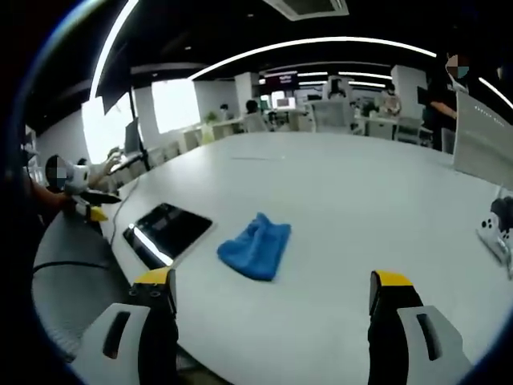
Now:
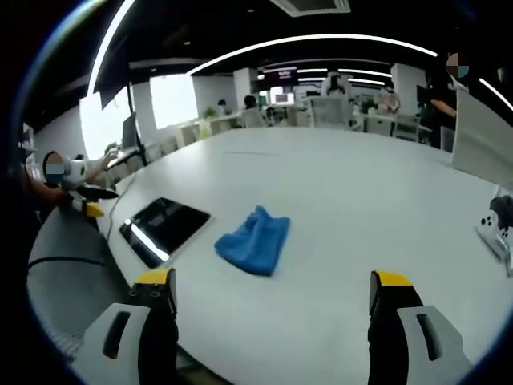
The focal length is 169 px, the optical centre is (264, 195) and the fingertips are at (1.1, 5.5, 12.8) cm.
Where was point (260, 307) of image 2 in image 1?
[260, 311]
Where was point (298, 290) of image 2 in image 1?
[298, 295]
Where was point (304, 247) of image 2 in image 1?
[305, 253]
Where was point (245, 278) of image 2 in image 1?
[246, 283]
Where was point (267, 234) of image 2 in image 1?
[267, 241]
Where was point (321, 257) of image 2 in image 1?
[321, 262]
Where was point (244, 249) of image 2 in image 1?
[245, 255]
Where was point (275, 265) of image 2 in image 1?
[275, 270]
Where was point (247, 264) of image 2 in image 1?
[248, 269]
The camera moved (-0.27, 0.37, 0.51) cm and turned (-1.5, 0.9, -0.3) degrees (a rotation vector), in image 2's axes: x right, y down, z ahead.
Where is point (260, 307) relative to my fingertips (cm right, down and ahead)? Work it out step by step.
Match in image 1: (260, 311)
Lens distortion: too large to triangulate
Estimated depth ≈ 16.0 cm
Right of the camera ≈ -0.5 cm
Down from the camera ≈ 12.5 cm
From the fingertips = (right, down, depth) − fingertips = (-0.5, 12.5, 16.0) − (1.1, 5.5, 12.8) = (-1.6, 7.0, 3.2) cm
Is that point where the fingertips would close? no
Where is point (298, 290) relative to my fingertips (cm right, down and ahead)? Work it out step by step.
Match in image 1: (298, 295)
Lens distortion: too large to triangulate
Estimated depth ≈ 17.4 cm
Right of the camera ≈ 4.0 cm
Down from the camera ≈ 11.2 cm
From the fingertips = (right, down, depth) − fingertips = (4.0, 11.2, 17.4) − (1.1, 5.5, 12.8) = (2.9, 5.7, 4.6) cm
Is that point where the fingertips would close? no
